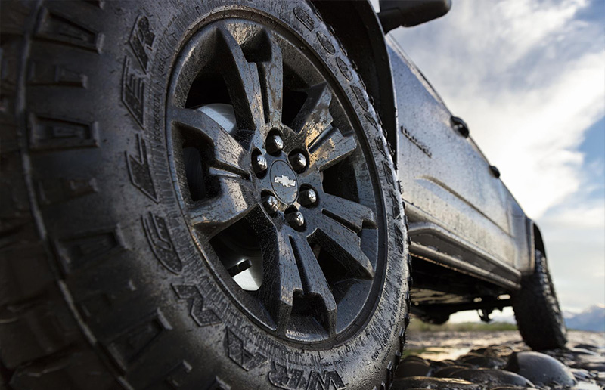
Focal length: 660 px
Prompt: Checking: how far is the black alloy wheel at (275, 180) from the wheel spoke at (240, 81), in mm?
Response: 151 millimetres

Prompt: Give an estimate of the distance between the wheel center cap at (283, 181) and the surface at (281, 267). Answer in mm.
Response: 141 millimetres

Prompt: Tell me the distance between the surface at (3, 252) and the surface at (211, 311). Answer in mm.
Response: 233 millimetres

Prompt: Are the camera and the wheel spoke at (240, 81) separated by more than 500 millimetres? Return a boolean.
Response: true

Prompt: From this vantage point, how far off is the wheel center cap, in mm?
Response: 987 millimetres

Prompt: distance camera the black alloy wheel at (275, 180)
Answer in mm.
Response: 972 millimetres

